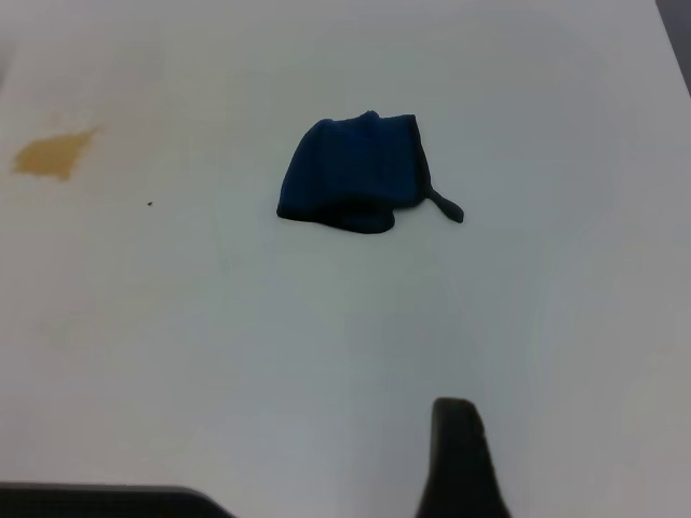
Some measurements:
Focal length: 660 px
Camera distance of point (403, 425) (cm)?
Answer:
About 48.2 centimeters
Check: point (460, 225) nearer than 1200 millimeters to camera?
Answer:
Yes
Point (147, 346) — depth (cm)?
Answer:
About 51.6 centimeters
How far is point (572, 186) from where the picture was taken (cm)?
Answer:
About 60.1 centimeters
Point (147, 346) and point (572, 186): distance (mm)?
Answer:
About 396 millimeters
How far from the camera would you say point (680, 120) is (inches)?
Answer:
About 25.4 inches
